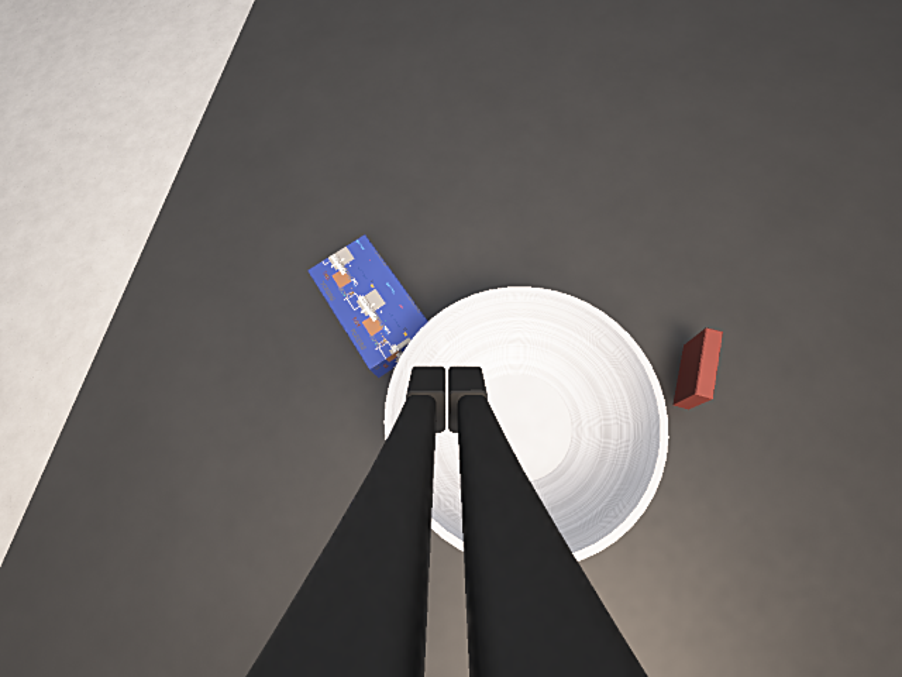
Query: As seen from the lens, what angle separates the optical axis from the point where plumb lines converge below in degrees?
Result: 21°
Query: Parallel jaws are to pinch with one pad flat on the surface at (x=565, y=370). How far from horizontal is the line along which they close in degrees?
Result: 45°
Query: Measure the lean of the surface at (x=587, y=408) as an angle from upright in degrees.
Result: 46°
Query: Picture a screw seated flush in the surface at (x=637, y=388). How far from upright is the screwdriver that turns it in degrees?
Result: 68°
